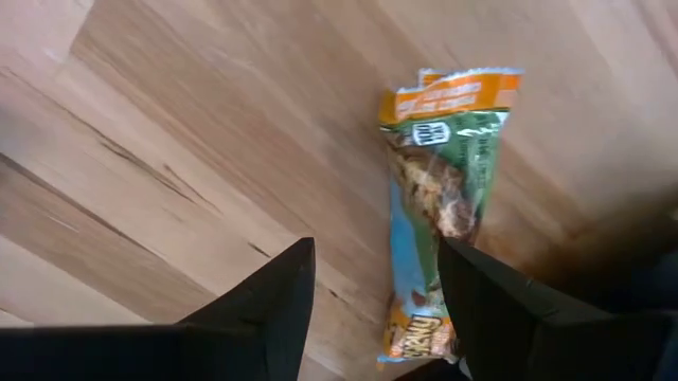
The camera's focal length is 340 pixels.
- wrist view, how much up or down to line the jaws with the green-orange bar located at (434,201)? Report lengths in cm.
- Up by 1.2 centimetres.
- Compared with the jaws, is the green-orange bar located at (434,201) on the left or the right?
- Right.
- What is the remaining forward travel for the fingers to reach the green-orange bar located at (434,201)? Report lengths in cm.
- About 0.9 centimetres.
